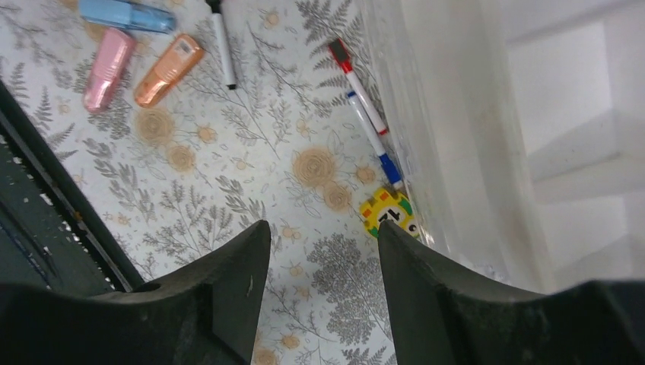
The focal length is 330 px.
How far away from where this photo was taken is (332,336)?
39.6 centimetres

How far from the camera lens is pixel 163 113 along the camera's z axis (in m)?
0.339

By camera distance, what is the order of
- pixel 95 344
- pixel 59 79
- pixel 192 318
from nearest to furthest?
pixel 95 344 → pixel 192 318 → pixel 59 79

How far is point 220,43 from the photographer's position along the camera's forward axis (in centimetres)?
31.8

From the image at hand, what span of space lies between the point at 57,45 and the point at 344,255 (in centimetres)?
36.5

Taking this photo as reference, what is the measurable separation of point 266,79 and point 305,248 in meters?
0.186

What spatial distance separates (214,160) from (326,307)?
0.212 meters

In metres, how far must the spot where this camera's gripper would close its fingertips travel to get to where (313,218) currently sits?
0.217

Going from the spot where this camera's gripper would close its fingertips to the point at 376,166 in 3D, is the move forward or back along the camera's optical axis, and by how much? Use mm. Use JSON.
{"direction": "forward", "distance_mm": 205}

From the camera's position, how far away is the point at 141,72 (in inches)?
13.00

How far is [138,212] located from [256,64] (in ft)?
0.679

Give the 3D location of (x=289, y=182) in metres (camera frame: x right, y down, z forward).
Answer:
(-0.039, -0.005, 0.356)

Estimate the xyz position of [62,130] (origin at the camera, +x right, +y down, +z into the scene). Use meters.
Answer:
(-0.275, -0.059, 0.340)

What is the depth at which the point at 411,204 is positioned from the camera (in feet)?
1.158

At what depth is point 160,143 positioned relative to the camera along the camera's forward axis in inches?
13.59

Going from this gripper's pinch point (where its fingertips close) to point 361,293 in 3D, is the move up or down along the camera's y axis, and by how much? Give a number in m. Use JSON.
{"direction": "down", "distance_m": 0.107}

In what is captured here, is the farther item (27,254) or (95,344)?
(27,254)

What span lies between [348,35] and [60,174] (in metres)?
0.340

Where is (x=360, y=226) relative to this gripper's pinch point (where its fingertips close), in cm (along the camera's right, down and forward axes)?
(4.0, 2.7, 21.9)

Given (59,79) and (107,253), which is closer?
(59,79)

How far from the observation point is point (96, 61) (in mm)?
316

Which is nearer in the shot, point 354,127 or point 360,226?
point 354,127

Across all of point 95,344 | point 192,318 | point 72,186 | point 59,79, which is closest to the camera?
point 95,344

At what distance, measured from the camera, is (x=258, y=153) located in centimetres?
34.9

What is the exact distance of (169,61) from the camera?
316mm

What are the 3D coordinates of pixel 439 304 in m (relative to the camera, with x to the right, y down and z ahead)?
(0.024, 0.025, 0.070)

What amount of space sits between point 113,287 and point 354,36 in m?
0.385
